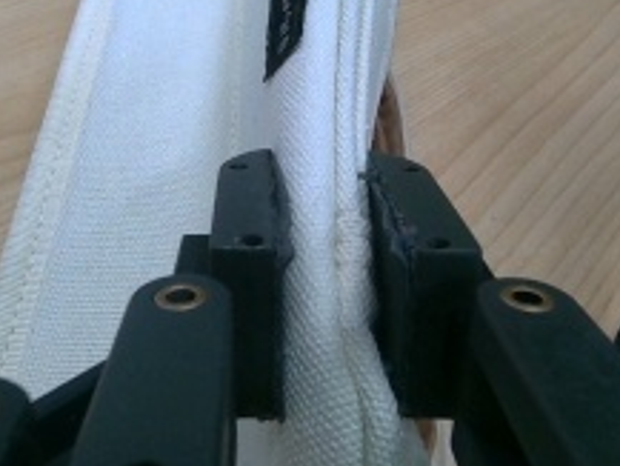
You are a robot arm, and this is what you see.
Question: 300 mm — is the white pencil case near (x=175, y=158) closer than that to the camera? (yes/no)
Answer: yes

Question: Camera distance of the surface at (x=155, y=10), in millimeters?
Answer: approx. 215 mm

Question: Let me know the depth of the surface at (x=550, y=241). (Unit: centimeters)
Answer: approx. 23.0 cm

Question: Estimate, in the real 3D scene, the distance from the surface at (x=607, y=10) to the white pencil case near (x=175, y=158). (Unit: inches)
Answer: approx. 10.2 in

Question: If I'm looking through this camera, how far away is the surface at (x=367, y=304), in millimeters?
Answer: approx. 97 mm

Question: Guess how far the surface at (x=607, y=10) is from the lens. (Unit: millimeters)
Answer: approx. 328 mm

